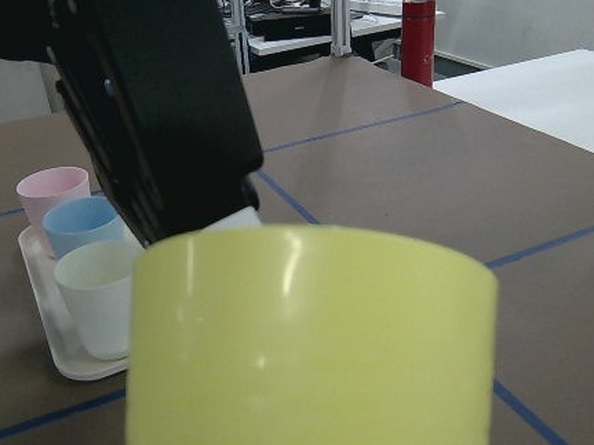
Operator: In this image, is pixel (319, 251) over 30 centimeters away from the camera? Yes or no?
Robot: no
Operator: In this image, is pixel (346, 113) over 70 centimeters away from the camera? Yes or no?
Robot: yes
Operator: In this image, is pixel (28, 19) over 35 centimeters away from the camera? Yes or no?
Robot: no
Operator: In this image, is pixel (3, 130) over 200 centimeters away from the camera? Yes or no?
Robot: no
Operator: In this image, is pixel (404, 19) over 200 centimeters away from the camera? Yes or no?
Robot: no
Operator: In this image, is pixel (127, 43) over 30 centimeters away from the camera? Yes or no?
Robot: no
